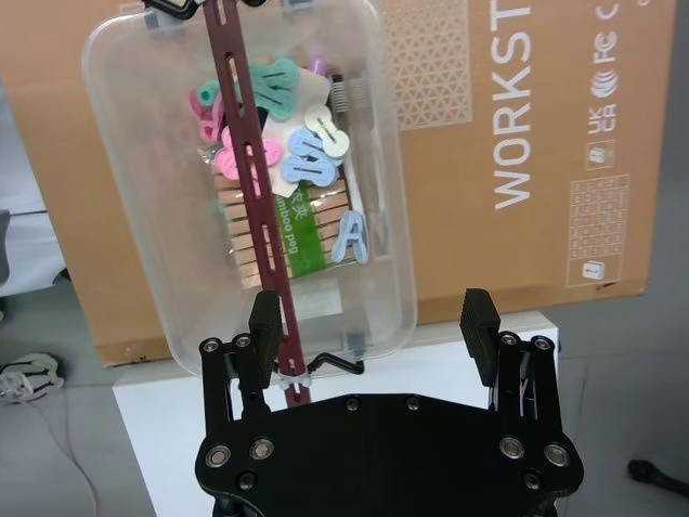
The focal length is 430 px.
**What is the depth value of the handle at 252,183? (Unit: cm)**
~27.4 centimeters.

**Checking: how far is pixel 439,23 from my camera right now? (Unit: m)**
~0.402 meters.

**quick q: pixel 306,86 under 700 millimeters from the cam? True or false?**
True.

